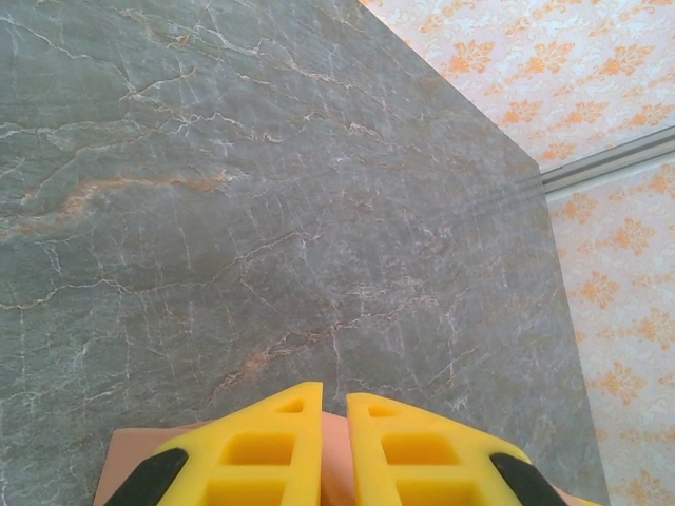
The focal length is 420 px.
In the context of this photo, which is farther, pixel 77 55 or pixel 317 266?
pixel 317 266

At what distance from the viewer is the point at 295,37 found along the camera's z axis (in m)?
0.31

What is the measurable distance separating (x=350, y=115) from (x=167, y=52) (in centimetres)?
15.3

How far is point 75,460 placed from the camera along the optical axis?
154 millimetres

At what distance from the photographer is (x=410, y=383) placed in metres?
0.31

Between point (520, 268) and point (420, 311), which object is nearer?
point (420, 311)

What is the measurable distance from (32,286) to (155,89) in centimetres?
11.8

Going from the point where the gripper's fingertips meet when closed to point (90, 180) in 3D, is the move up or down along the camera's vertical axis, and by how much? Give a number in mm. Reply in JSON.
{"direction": "up", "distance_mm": 67}

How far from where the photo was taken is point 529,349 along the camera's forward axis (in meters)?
0.48

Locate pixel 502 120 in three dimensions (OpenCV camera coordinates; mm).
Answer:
(243, -190, 589)

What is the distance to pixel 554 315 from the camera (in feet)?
1.85

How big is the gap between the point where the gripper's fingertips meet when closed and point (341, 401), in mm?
170

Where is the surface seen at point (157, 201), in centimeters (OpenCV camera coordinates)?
(-8.6, -2.6, 20.3)

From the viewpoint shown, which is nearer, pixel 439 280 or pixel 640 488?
pixel 439 280

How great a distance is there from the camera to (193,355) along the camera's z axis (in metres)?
0.20

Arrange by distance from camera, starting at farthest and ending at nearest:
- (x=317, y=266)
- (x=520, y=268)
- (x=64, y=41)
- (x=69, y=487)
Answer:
(x=520, y=268), (x=317, y=266), (x=64, y=41), (x=69, y=487)

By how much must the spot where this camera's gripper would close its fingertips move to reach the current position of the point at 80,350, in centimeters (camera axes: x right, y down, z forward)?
(-10.2, 0.4, 7.1)

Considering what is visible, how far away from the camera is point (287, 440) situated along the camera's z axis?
6.9 centimetres

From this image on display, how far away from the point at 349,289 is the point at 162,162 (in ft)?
0.47

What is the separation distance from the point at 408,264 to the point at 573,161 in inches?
20.22

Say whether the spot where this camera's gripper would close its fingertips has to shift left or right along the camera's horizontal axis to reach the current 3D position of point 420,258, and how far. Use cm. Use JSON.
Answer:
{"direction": "right", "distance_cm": 7.5}

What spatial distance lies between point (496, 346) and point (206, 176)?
1.094 ft

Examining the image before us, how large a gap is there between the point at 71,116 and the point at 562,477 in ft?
1.81

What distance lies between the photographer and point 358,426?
2.84 inches

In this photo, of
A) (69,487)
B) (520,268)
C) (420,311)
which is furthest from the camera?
(520,268)

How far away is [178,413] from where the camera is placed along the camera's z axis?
0.18 metres

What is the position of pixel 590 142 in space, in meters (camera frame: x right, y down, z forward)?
(0.404, -0.174, 0.645)
